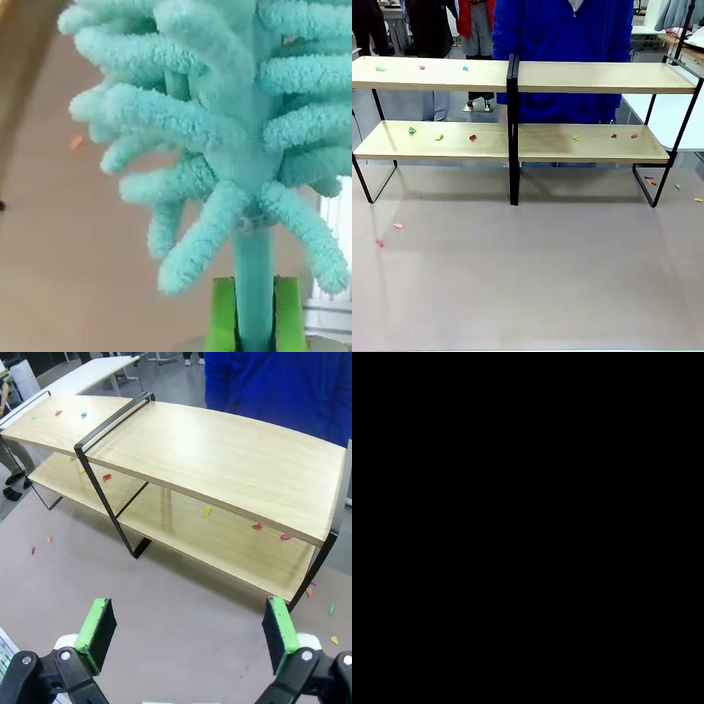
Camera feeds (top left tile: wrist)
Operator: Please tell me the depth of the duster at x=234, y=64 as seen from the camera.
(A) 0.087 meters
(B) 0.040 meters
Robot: A
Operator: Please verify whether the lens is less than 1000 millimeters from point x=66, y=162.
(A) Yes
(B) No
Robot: A
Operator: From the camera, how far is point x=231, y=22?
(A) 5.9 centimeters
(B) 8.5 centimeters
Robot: B
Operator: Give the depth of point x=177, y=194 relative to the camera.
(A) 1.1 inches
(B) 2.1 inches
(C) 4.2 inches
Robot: C
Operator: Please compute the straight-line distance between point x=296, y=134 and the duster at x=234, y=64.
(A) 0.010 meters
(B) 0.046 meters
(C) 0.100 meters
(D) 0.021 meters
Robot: D
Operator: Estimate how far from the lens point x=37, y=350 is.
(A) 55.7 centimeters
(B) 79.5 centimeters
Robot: A
